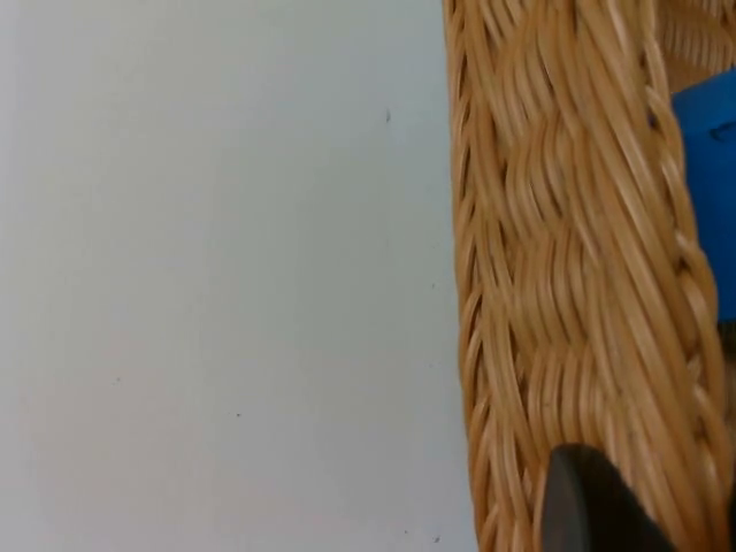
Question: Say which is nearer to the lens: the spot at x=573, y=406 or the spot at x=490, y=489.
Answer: The spot at x=573, y=406

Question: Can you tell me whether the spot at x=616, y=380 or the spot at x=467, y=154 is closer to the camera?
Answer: The spot at x=616, y=380

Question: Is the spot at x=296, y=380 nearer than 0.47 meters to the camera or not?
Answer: Yes

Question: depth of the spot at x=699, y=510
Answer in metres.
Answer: 0.110 meters

